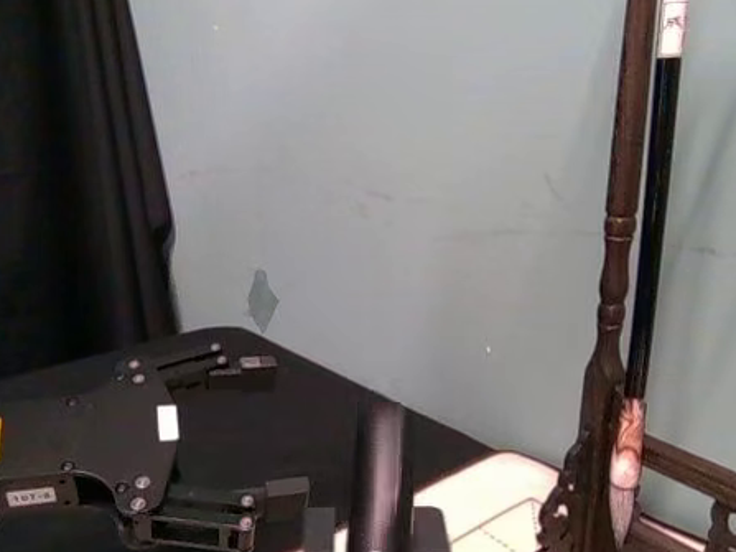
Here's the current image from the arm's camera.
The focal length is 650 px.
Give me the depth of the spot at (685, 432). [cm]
39.2 centimeters
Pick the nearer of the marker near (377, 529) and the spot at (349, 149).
the marker near (377, 529)
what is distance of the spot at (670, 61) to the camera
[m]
0.240 meters
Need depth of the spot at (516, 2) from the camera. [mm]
437 millimeters
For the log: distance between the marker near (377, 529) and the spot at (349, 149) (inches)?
18.5 inches
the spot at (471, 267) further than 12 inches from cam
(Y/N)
Y
